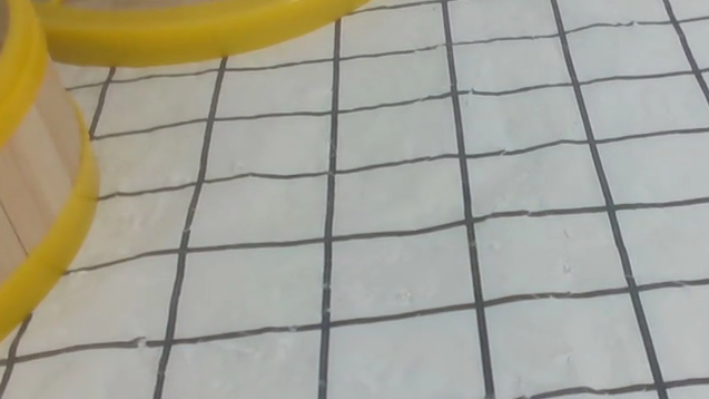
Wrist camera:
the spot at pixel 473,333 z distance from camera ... 0.300 meters
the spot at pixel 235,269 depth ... 0.341 meters
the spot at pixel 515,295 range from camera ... 0.310 meters
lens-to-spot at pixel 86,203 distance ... 0.371 meters
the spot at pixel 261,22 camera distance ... 0.453 meters
